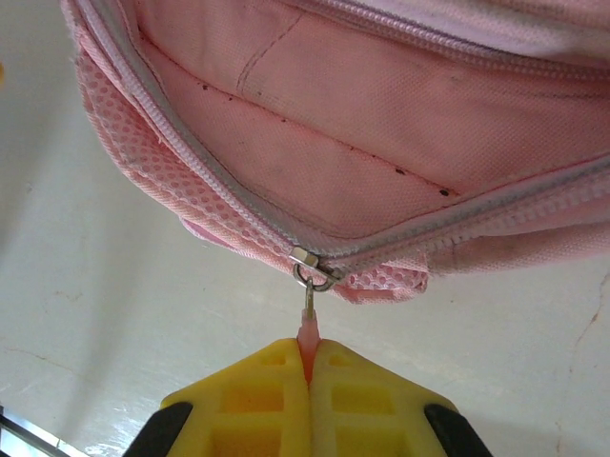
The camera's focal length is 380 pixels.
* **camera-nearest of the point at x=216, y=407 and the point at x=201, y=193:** point at x=216, y=407
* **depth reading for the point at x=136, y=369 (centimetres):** 22.2
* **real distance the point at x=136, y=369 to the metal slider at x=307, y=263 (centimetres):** 16.7
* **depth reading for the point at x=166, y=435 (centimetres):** 5.5
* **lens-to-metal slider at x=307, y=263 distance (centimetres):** 11.1
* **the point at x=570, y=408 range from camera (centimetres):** 15.0
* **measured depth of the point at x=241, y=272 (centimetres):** 19.0
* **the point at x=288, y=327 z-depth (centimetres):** 18.6
